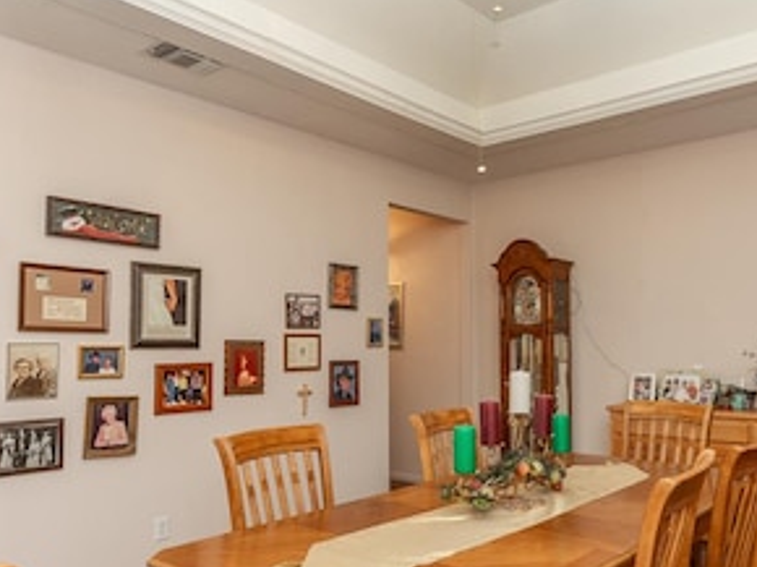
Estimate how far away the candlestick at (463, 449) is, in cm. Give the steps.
Edges: (464, 423), (464, 477)
Real size ≈ 17.9 cm
Apparent size = 477 − 423 = 54 px
Focal length ≈ 670 px
Depth = focal length × real size / apparent size = 670 × 17.9 / 54 = 222.1 cm
